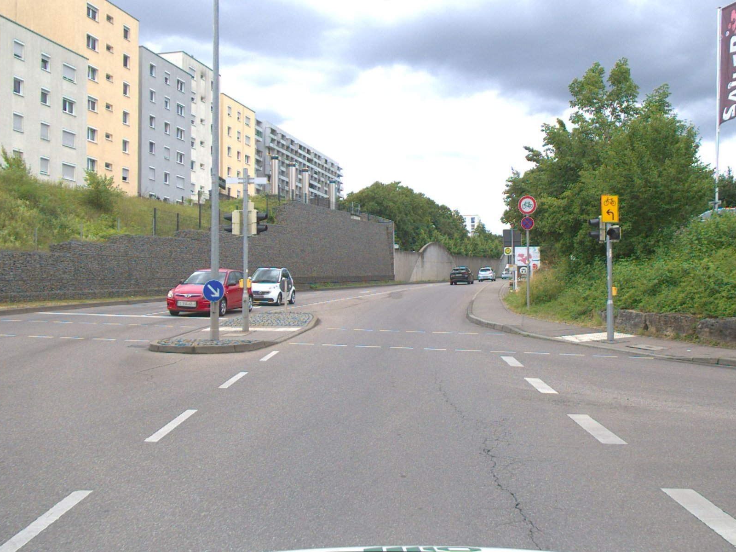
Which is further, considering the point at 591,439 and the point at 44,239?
the point at 44,239

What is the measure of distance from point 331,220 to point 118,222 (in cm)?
2693

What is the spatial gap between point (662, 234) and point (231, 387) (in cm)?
1708

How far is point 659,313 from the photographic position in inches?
694

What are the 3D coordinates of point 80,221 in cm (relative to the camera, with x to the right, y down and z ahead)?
(-1349, -243, 3512)

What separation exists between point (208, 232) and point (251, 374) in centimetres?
3241

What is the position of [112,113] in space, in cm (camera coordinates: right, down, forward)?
(-2382, -1444, 6983)

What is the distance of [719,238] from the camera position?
19.5 meters

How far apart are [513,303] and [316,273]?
30830 millimetres

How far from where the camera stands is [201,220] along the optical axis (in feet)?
143

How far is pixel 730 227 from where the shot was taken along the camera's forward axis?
1952 cm

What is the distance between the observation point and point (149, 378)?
33.3ft

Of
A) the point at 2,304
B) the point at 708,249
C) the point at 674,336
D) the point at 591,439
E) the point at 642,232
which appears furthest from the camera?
the point at 2,304

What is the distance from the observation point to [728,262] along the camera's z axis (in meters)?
18.1

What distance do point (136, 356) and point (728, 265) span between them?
1390 cm

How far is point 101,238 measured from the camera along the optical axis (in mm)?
33991

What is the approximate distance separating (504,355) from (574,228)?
43.7 feet

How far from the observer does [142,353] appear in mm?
13172

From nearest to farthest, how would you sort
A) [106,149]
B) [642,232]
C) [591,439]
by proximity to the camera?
[591,439], [642,232], [106,149]

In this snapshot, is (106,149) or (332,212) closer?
(332,212)

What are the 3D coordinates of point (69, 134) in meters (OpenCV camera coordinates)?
(-24.95, -11.31, 62.66)

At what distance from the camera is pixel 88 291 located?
101 ft
